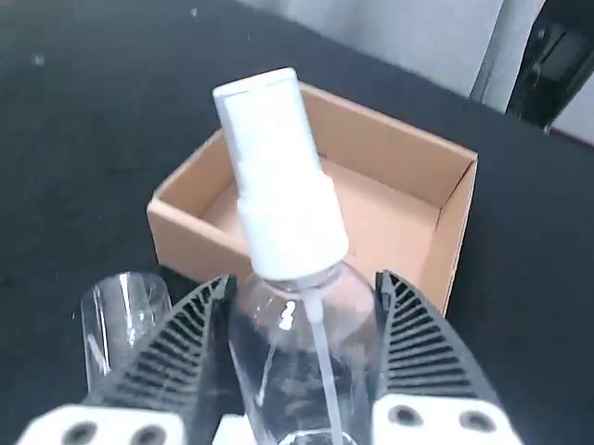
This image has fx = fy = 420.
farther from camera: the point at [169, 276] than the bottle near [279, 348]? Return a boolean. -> true
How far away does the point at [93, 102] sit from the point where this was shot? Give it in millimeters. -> 346
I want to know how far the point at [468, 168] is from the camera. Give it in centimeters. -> 29.6
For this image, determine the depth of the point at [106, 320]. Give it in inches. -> 8.1
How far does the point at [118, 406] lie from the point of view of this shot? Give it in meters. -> 0.080
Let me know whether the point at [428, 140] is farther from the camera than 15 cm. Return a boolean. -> true
